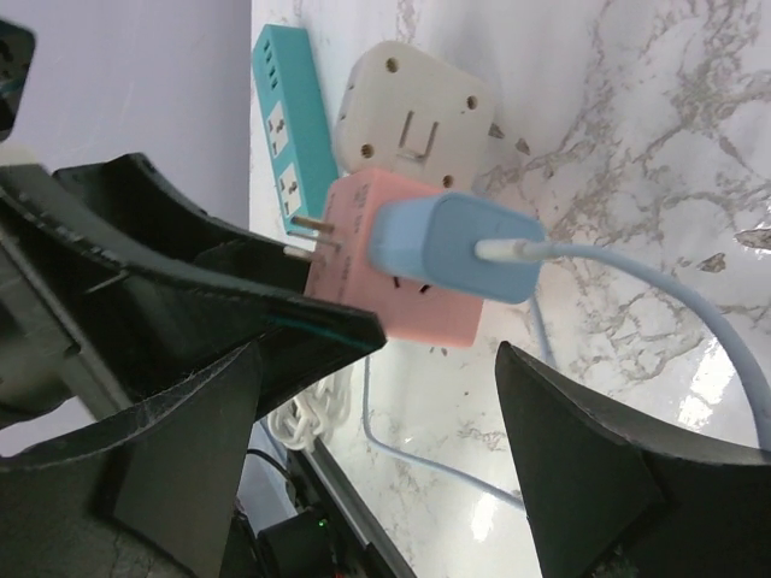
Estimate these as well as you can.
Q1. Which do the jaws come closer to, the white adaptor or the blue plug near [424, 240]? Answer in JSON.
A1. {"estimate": "blue plug"}

